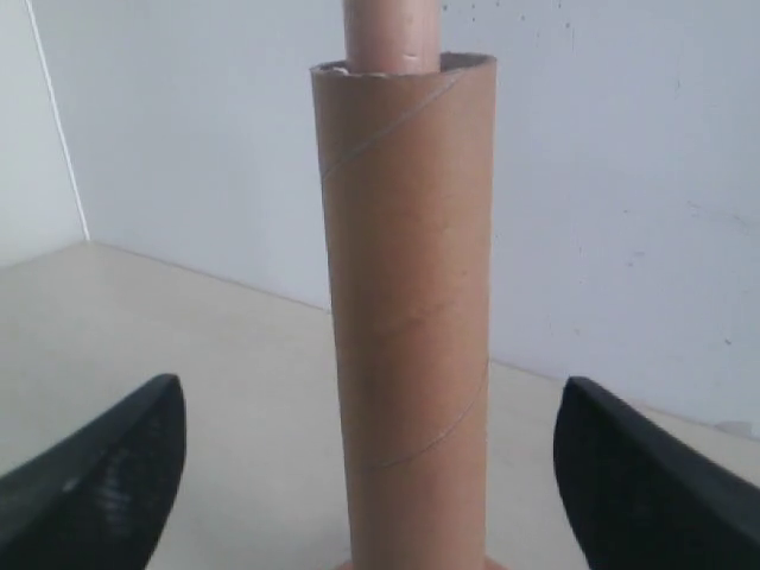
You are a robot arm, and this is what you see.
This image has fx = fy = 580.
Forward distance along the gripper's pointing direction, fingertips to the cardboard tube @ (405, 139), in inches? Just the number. 2
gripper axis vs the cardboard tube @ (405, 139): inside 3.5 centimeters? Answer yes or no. No
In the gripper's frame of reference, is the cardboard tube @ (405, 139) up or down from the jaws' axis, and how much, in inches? 2 up
